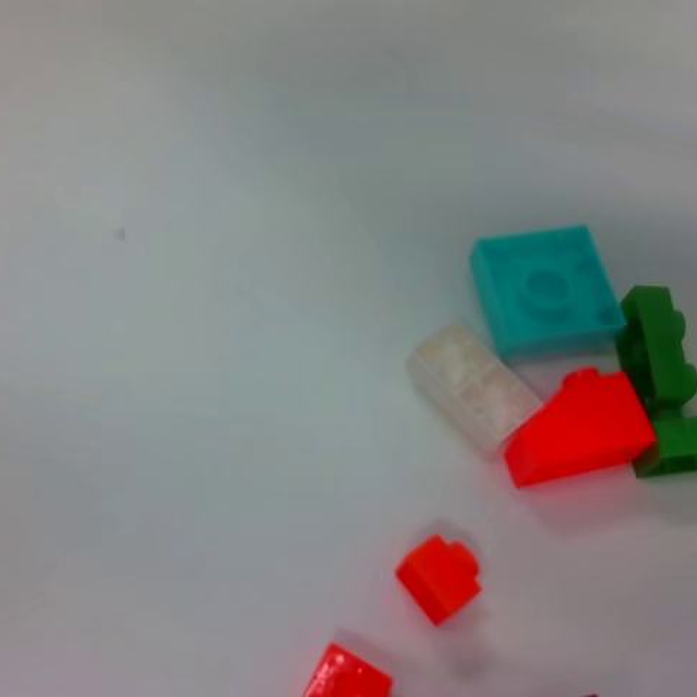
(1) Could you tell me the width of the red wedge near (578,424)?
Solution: 2.3 centimeters
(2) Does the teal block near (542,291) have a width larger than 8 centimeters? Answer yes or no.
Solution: no
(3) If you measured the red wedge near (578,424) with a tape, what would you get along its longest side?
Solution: 3.3 centimeters
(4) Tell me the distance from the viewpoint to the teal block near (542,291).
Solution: 23.1 centimeters
